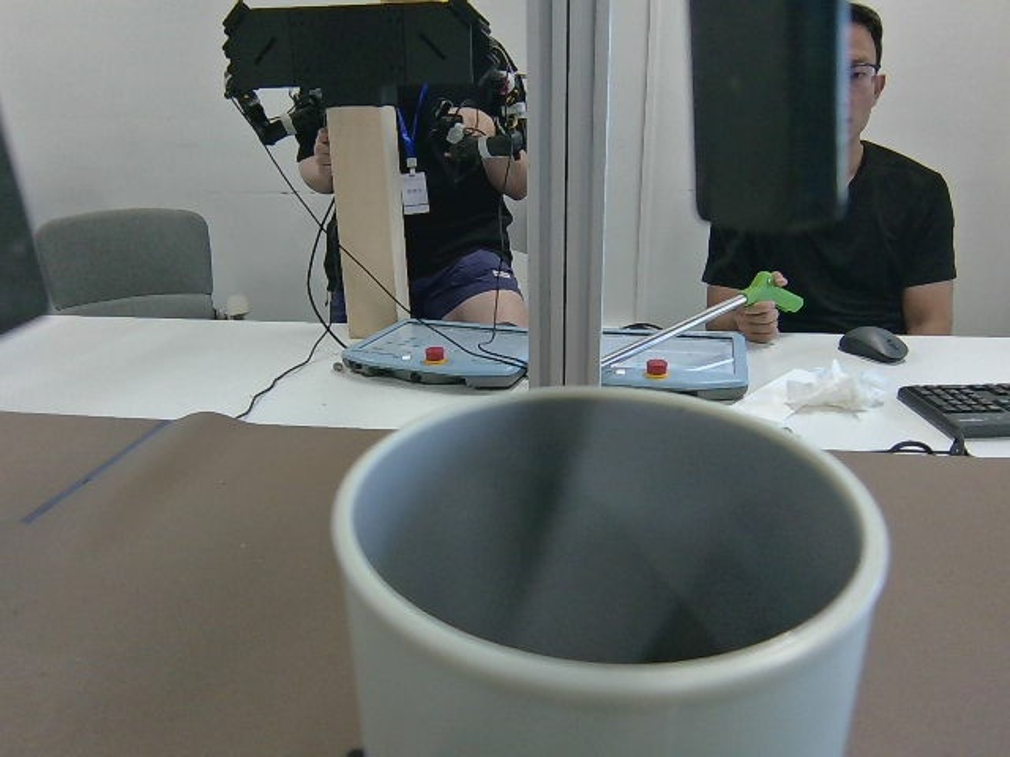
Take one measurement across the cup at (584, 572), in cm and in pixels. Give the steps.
Physical span ~ 8.4 cm
Edge pixels: (343, 572), (886, 572)
Apparent span = 886 - 343 = 543 px
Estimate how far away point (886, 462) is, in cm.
61.6
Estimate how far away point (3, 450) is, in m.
0.670
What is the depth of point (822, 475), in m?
0.125
